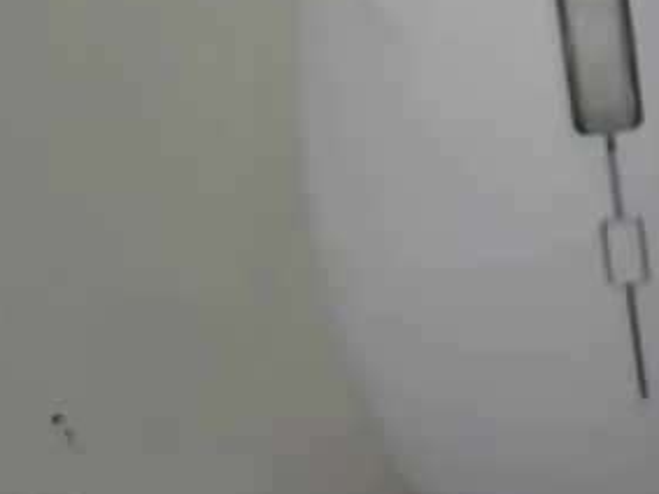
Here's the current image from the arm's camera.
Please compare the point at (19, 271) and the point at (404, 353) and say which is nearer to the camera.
The point at (404, 353).
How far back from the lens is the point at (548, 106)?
12 centimetres.
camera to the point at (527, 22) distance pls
12 centimetres.
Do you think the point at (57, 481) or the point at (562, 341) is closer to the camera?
The point at (562, 341).
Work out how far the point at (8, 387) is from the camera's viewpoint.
17 centimetres.
